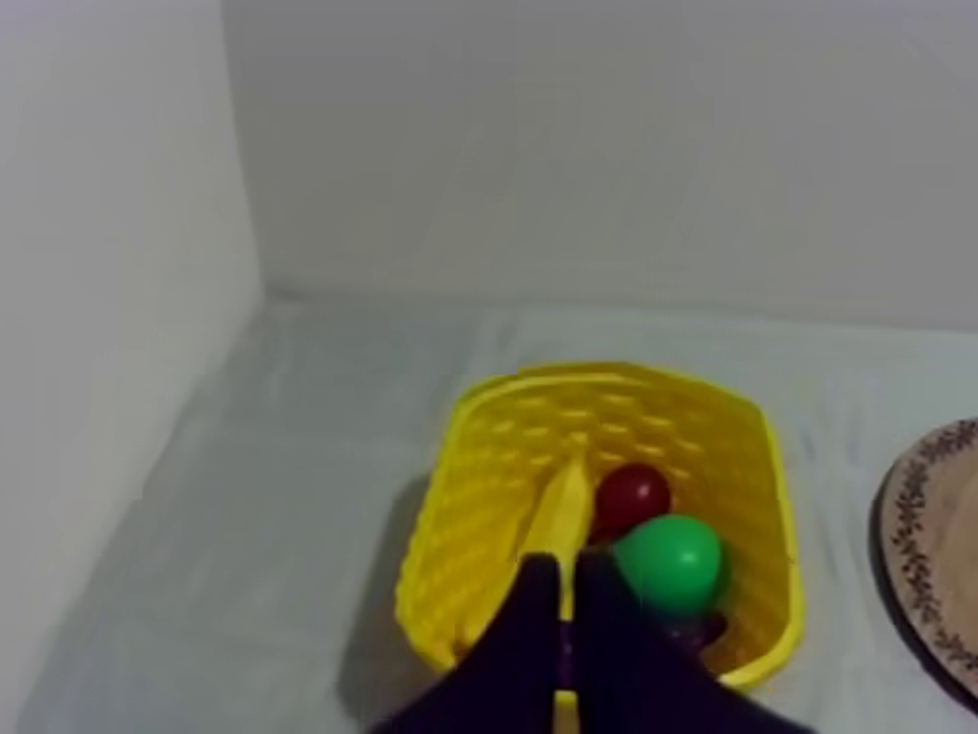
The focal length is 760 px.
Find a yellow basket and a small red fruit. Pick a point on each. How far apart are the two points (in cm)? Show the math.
Yellow basket: pixel (481, 420), depth ≈ 43.6 cm
Small red fruit: pixel (633, 496), depth ≈ 45.3 cm
Gap in the image plane ≈ 10.2 cm
Depth gap = 45.3 - 43.6 = 1.7 cm
Straight-line distance = sqrt(gap in the image plane^2 + depth gap^2) = sqrt(10.2^2 + 1.7^2) = 10.3 cm
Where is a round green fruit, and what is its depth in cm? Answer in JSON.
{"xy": [674, 565], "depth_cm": 38.7}
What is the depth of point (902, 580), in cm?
42.2
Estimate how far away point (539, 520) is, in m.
0.459
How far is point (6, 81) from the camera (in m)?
0.328
